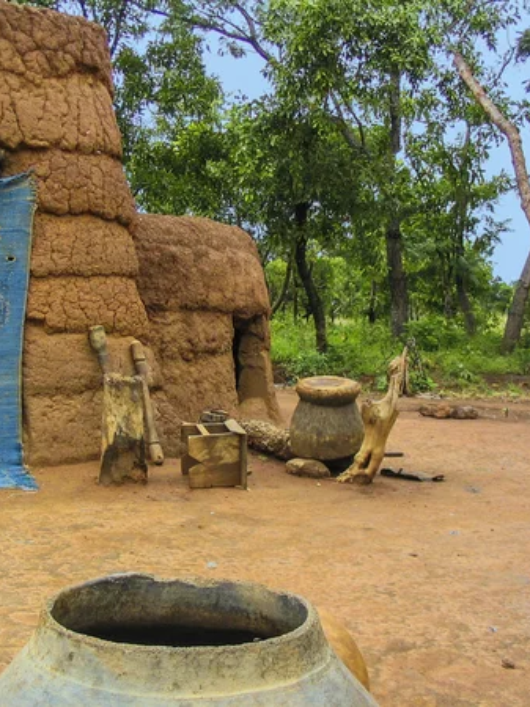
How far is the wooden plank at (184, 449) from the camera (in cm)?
638.5
